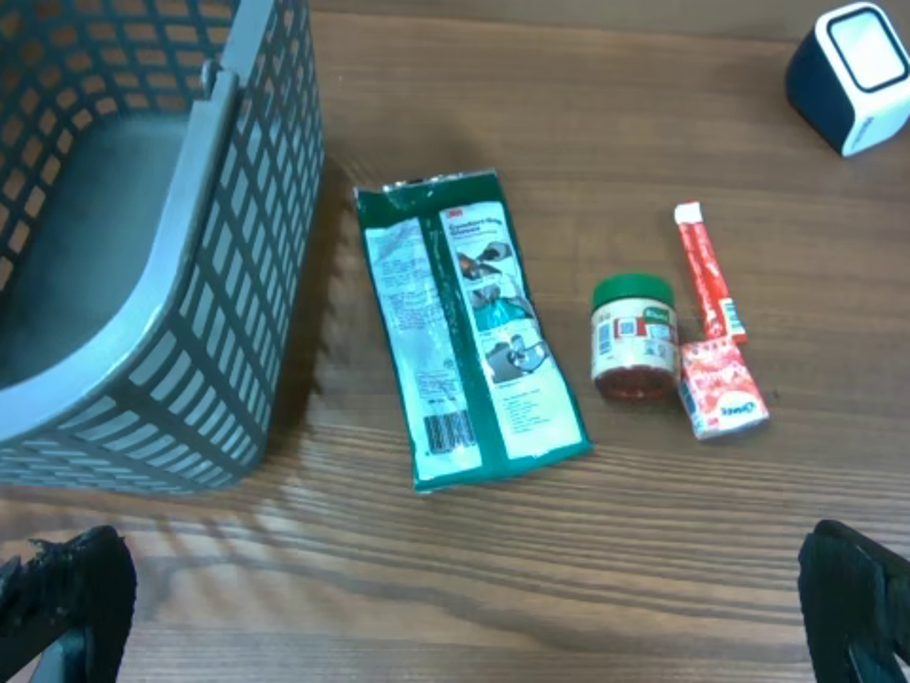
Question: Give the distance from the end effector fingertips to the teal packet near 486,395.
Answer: Looks like 15.5 inches.

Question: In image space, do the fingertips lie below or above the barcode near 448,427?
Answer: In the photo, the fingertips are below the barcode near 448,427.

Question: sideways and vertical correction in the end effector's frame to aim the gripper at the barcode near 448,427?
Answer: Go 1.0 inches left and 7.7 inches down.

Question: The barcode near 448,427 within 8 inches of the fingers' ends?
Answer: nope

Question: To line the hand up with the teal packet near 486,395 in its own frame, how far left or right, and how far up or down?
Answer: Move 0.1 inches right and 7.1 inches down.

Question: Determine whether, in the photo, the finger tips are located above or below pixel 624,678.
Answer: In the photo, the finger tips are above pixel 624,678.

